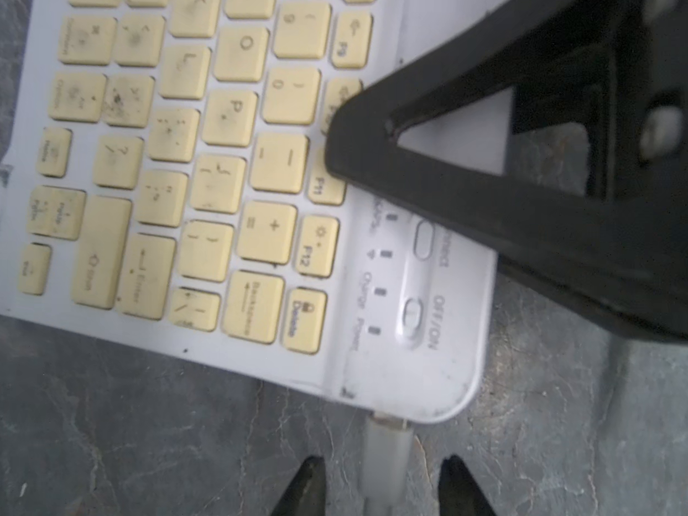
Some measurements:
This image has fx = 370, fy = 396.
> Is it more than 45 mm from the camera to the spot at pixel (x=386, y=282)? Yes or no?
yes
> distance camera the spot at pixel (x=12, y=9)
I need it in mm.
140 mm
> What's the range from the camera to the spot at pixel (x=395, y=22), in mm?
87 mm
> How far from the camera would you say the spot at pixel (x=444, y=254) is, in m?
0.076 m
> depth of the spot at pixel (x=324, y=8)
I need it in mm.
92 mm
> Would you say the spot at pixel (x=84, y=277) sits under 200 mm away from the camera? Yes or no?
yes
